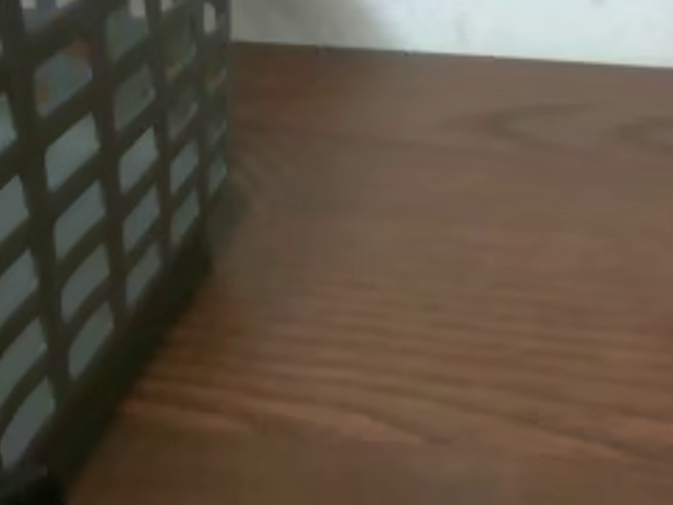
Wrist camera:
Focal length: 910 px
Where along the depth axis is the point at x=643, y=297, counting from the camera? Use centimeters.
38.6 cm
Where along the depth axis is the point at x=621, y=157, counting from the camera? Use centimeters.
48.5 cm
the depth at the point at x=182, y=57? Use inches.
13.1 in
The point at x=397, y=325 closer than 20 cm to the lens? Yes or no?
No
